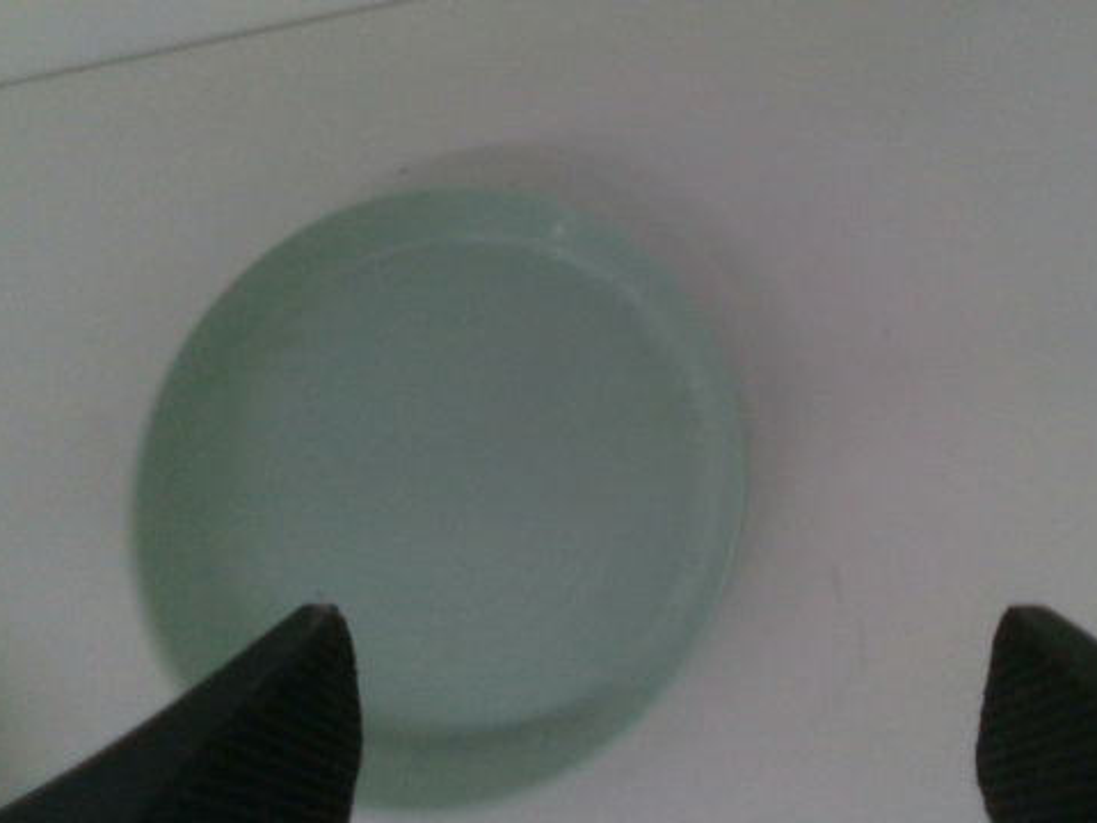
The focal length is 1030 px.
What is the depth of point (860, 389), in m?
0.312
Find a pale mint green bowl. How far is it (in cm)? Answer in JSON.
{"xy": [442, 494], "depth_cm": 31.7}
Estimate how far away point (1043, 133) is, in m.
0.327
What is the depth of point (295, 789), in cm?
10.0
